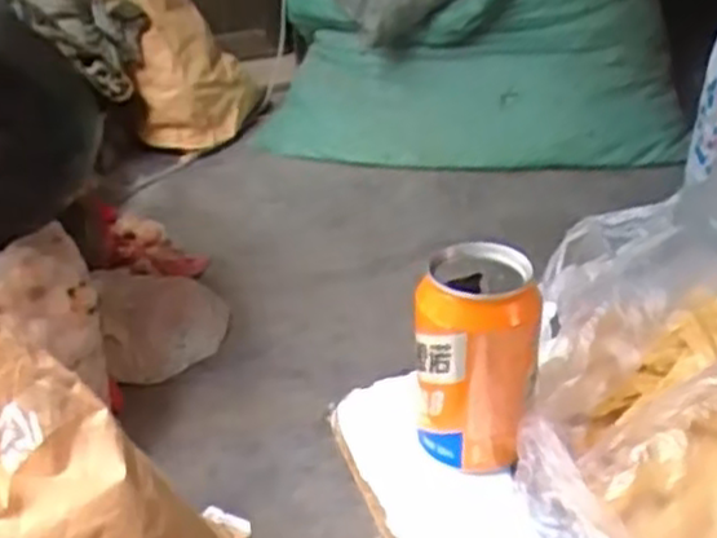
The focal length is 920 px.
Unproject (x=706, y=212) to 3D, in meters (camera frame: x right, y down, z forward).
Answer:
(0.210, -0.034, 0.548)

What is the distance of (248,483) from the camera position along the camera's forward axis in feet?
4.26

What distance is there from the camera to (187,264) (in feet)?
6.32

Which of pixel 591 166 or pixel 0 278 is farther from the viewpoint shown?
pixel 591 166

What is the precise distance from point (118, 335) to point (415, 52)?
1.32 meters

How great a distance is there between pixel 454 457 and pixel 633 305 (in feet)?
0.42

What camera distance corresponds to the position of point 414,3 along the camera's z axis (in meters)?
2.46

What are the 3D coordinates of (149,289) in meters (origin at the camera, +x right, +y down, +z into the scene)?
(-0.388, 0.037, 1.723)

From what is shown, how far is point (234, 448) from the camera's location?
137.1 cm

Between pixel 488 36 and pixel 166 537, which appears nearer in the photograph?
pixel 166 537

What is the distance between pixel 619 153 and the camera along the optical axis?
243.8 cm

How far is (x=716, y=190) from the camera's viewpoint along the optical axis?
1.853ft

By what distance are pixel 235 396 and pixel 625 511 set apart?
1.07 meters

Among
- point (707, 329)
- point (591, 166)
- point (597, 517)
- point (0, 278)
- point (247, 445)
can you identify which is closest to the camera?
point (597, 517)

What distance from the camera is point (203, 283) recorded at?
1840 millimetres

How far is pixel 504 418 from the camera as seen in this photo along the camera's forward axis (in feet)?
1.59

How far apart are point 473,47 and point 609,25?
0.36 meters

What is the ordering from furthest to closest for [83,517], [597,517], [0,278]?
1. [0,278]
2. [83,517]
3. [597,517]

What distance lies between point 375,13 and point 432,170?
0.59m

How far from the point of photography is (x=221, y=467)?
1337 millimetres

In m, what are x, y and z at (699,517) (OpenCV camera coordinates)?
(0.165, 0.121, 0.440)

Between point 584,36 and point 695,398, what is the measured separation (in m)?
2.18
